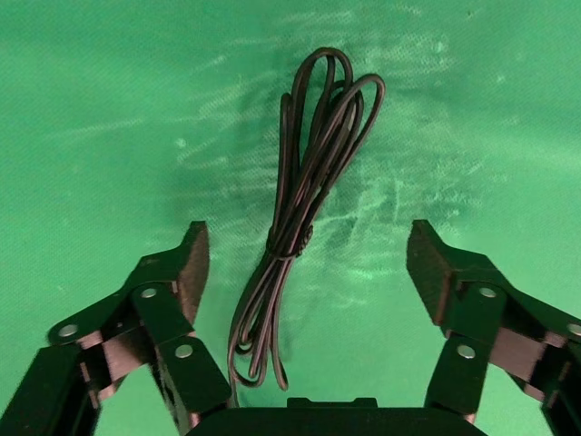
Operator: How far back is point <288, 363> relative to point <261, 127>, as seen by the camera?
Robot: About 3.1 centimeters.
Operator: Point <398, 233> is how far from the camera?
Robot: About 17.4 centimeters.
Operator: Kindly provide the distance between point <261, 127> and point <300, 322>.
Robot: About 8.9 centimeters.
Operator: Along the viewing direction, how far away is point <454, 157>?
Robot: About 16.6 centimeters.
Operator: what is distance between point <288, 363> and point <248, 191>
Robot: About 8.6 centimeters.
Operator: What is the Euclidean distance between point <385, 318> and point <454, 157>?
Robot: About 7.8 centimeters.
